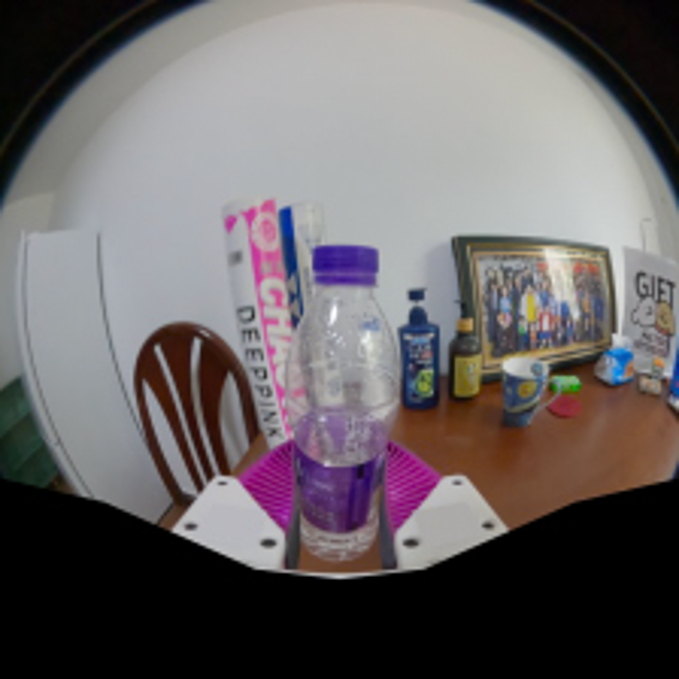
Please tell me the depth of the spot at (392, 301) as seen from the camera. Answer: I'd estimate 63.0cm.
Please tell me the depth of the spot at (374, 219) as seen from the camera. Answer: I'd estimate 58.9cm.
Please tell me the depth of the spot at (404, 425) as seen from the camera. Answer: I'd estimate 45.9cm.
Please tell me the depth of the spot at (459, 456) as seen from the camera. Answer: I'd estimate 34.7cm.
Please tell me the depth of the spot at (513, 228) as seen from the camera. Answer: I'd estimate 54.8cm.
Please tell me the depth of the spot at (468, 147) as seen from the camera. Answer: I'd estimate 50.7cm.
